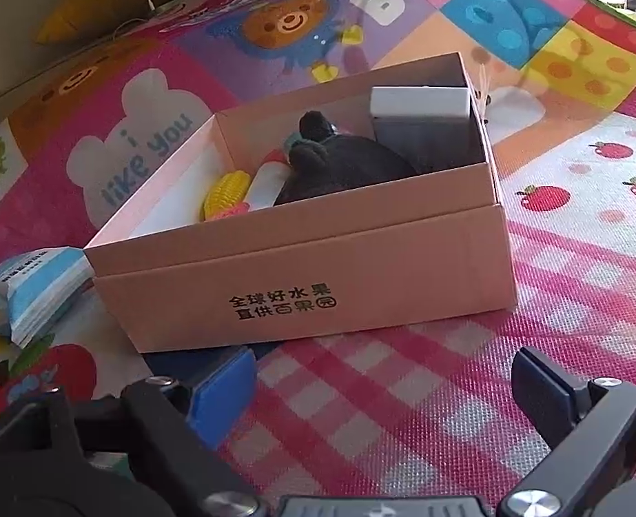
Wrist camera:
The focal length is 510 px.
If I'm looking through this camera, how far away is the bright play mat at pixel (616, 291) in cm? Format: JSON
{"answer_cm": 19.3}
Estimate the real-world distance between the bright play mat at pixel (616, 291) and the point at (34, 258). Use cm. Format: JSON
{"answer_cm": 37.7}
What is the depth value of the point at (442, 15) in cm? Format: JSON
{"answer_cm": 44.1}
distance from the dark soft toy at pixel (347, 167) to the pink box at pixel (333, 278) in cm? Format: JSON
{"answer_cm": 4.8}
Distance between the point at (442, 15) and the point at (352, 112) please
Use cm. Format: JSON
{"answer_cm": 16.9}
is the dark soft toy at pixel (347, 167) further away than 13 centimeters from cam
Format: JSON
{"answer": true}
Need the closer of the point at (421, 334) and the point at (352, 112) to the camera. Format: JSON
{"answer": "point at (421, 334)"}
